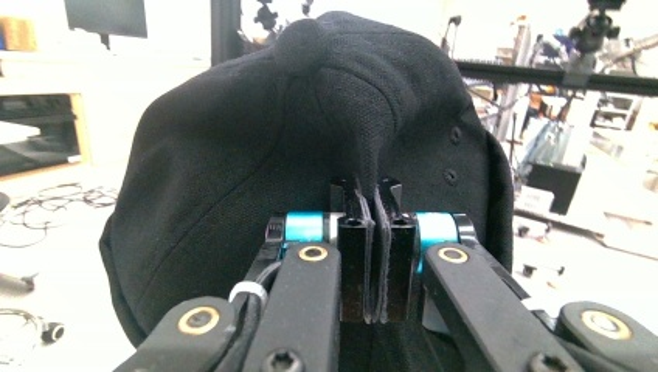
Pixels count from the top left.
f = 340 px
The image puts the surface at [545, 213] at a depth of 2.56 m.
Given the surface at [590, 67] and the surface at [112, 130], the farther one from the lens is the surface at [112, 130].
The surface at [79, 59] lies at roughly 2.17 m from the camera.
